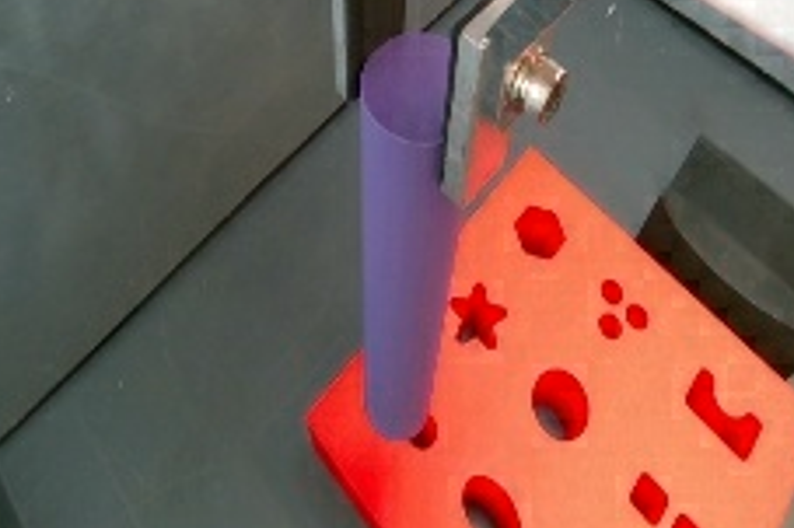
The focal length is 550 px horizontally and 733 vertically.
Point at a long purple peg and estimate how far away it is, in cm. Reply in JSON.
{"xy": [400, 250], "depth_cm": 17.5}
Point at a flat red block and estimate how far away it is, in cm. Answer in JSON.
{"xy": [610, 494], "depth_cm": 31.6}
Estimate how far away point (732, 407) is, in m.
0.337
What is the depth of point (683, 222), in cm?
44.6
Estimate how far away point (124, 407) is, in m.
0.387
